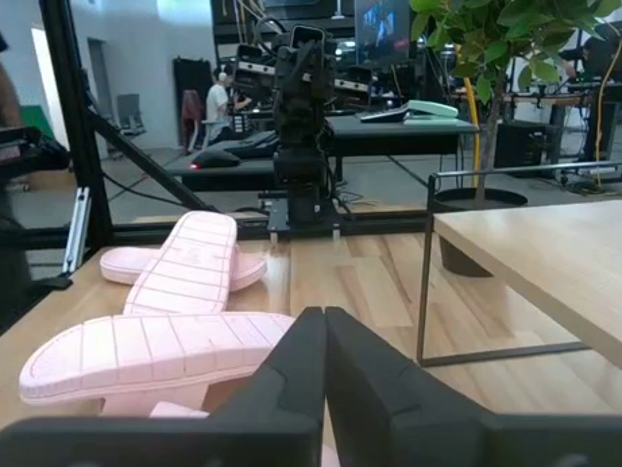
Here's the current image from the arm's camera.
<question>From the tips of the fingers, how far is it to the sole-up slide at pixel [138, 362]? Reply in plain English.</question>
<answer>I estimate 25.4 cm.</answer>
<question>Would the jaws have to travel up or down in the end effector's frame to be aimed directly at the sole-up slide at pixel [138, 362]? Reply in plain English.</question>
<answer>The gripper should go down.</answer>
